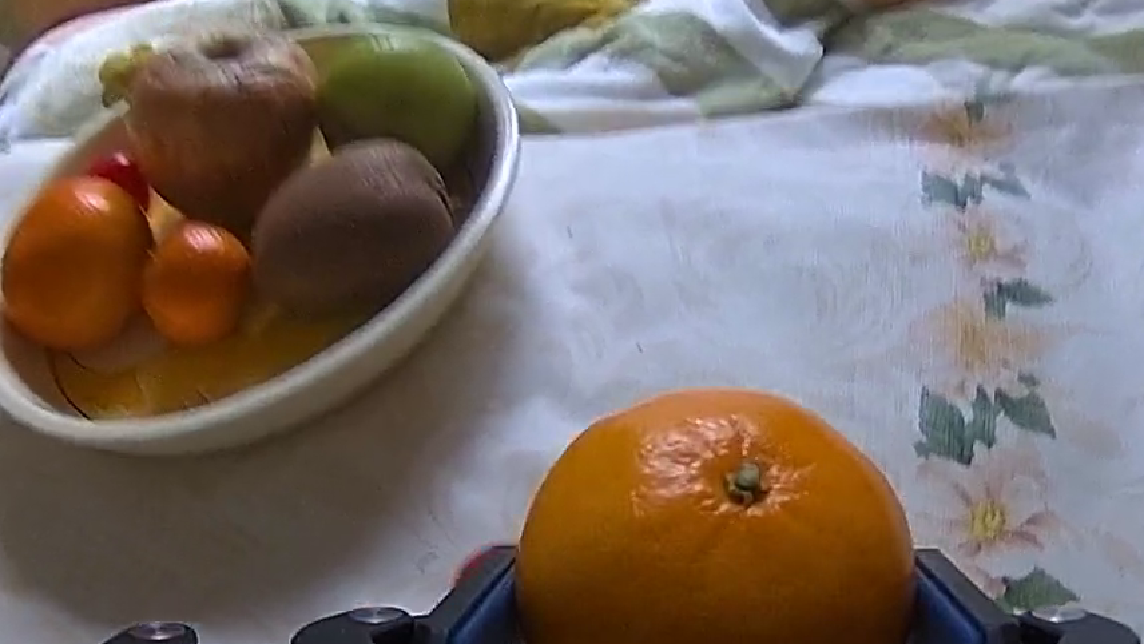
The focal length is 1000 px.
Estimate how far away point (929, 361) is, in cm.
26.6
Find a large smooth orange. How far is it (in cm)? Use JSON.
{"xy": [712, 556], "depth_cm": 11.0}
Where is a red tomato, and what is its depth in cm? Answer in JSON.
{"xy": [119, 170], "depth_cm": 30.4}
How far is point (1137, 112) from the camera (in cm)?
32.1
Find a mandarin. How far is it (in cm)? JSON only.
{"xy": [82, 242], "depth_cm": 26.2}
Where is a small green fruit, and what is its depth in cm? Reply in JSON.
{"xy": [409, 91], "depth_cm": 29.5}
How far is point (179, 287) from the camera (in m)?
0.263
